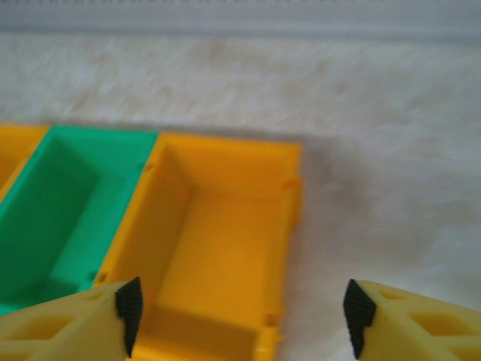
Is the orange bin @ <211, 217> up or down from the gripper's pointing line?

It's down.

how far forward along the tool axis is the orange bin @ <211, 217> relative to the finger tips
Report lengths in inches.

About 7.0 in along the axis.

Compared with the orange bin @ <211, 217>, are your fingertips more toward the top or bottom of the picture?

The fingertips are nearer the bottom of the picture than the orange bin @ <211, 217>.

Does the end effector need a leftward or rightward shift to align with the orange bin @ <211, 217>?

Hmm, left.

